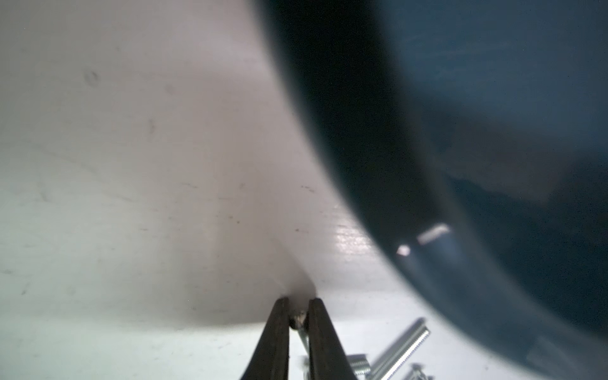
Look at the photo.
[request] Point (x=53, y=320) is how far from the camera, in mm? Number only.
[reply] 85
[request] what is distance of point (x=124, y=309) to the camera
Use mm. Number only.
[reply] 87
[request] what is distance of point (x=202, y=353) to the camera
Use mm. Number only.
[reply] 97
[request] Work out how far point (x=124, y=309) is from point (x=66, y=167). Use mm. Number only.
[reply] 56
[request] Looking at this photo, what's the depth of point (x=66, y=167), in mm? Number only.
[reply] 69
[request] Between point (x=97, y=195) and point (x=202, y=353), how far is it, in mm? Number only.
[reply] 77
